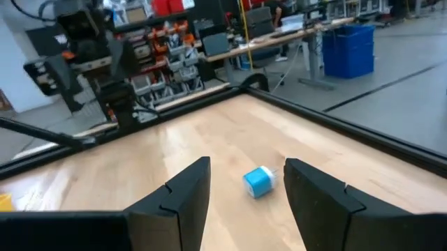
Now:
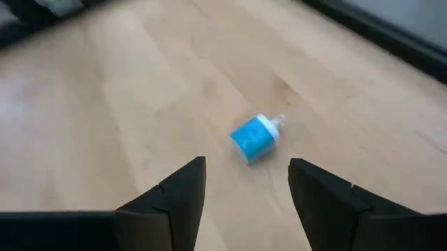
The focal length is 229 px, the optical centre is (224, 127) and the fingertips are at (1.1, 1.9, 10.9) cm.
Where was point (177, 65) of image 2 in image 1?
[214, 149]
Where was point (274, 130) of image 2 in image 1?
[271, 174]
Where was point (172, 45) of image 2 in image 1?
[211, 138]
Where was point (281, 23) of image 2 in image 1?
[283, 126]
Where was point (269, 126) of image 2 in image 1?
[268, 172]
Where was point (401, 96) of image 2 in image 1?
[358, 161]
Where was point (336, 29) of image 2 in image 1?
[319, 128]
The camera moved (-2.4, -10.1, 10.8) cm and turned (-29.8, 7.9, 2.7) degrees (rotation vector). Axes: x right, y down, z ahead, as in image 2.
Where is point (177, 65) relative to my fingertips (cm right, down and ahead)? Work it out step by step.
In image 1: (214, 149)
Lens distortion: small
Without the rotation = (214, 149) rotated by (29.8, -7.9, -2.7) degrees = (177, 24)
Disparity in y = 24 − 65 = -41 px
Pixels from centre = 24 − 127 = -103 px
Depth = (focal length × move down − pixels from centre × move ahead) / disparity = (229 × (-10.1) − (-103) × 10.8) / (-41) = (-2312.9 − (-1112.4)) / (-41) = -1200.5 / (-41) = 29.3 cm
Right of the camera = (x − centre x) × depth / focal length = (177 − 224) × 29.3 / 229 = -6.0 cm
Down from the camera = (y − centre y) × depth / focal length = (65 − 127) × 29.3 / 229 = -7.9 cm
From the fingertips = (right, down, depth) − fingertips = (-6.0, -7.9, 29.3) − (1.1, 1.9, 10.9) = (-7.1, -9.8, 18.4) cm
Between the fingers? no
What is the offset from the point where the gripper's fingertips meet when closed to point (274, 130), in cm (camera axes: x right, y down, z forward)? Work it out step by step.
In image 1: (271, 174)
Lens distortion: small
Without the rotation = (271, 174) rotated by (29.8, -7.9, -2.7) degrees = (238, 50)
Disparity in y = 50 − 130 = -80 px
Pixels from centre = 50 − 127 = -77 px
Depth = (focal length × move down − pixels from centre × move ahead) / disparity = (229 × (-10.1) − (-77) × 10.8) / (-80) = (-2312.9 − (-831.6)) / (-80) = -1481.3 / (-80) = 18.5 cm
Right of the camera = (x − centre x) × depth / focal length = (274 − 224) × 18.5 / 229 = 4.0 cm
Down from the camera = (y − centre y) × depth / focal length = (130 − 127) × 18.5 / 229 = 0.2 cm
From the fingertips = (right, down, depth) − fingertips = (4.0, 0.2, 18.5) − (1.1, 1.9, 10.9) = (2.9, -1.7, 7.6) cm
Between the fingers? no
